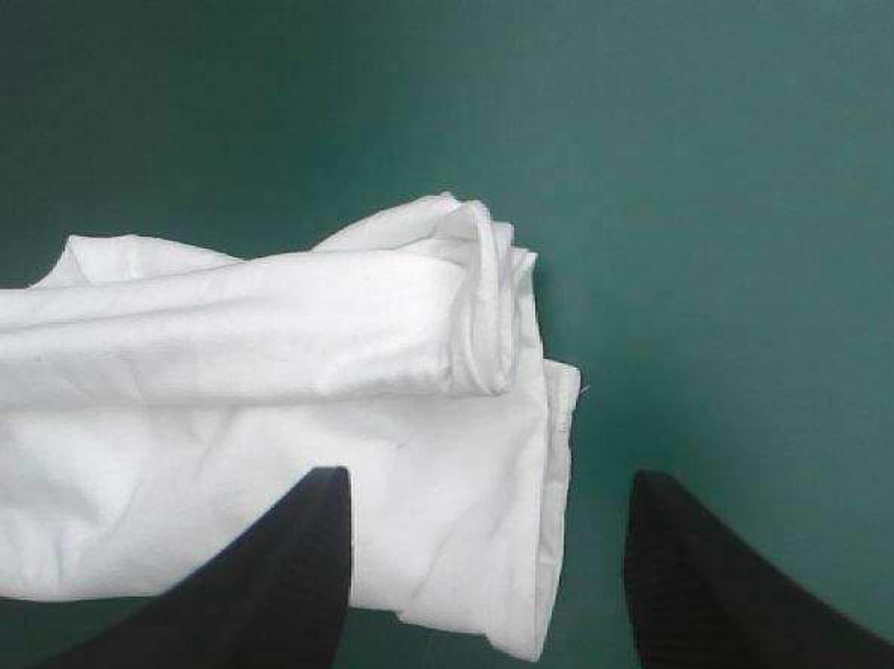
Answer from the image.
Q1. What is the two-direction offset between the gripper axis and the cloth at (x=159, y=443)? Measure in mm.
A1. 133 to the left, 79 down

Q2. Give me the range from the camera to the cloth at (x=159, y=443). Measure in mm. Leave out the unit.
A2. 305

